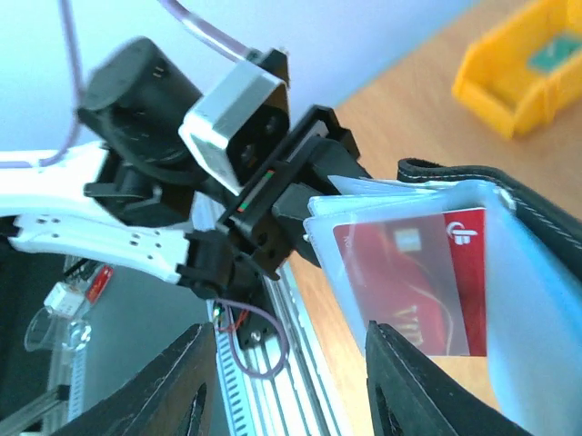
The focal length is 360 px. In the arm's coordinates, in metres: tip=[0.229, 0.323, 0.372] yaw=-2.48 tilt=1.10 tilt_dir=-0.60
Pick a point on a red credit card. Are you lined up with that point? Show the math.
Red credit card: pixel (403, 279)
Where the gripper would land if lowered vertically: (475, 412)
Gap right in the picture ≈ 0.019 m, after correcting for the viewing angle (in raw pixels, the point is left of the landing spot)
Gap up in the picture ≈ 0.034 m
Picture right, in the arm's axes = (cos(yaw), sin(yaw)) = (cos(-2.48), sin(-2.48)) = (-0.789, -0.614)
Picture up, in the arm's axes = (-sin(yaw), cos(yaw)) = (0.614, -0.789)
Move = gap right · picture right + gap up · picture up = 0.019 · (-0.789, -0.614) + 0.034 · (0.614, -0.789) = (0.006, -0.038) m
Target = tip + move = (0.229, 0.323) + (0.006, -0.038) = (0.235, 0.285) m
Distance to move = √(0.006² + (-0.038)²) = 0.038 m
Lined up (within 0.02 m)? 0.038 ≥ 0.02, so no
